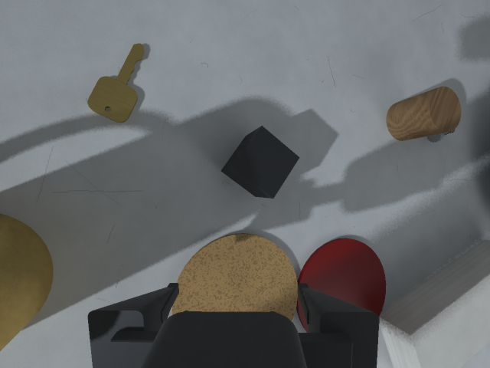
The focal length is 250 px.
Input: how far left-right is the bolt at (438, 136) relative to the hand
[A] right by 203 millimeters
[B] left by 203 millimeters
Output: [A] right by 203 millimeters
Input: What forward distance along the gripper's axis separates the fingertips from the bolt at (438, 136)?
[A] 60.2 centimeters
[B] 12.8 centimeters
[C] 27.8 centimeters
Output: [B] 12.8 centimeters
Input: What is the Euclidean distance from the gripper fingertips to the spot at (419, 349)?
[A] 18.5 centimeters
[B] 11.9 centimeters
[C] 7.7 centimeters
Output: [A] 18.5 centimeters
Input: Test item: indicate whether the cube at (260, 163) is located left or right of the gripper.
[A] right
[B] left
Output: [A] right
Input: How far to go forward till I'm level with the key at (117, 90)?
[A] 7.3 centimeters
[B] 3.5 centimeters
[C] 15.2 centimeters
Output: [B] 3.5 centimeters
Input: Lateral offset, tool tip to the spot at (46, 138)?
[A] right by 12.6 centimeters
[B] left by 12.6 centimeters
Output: [B] left by 12.6 centimeters
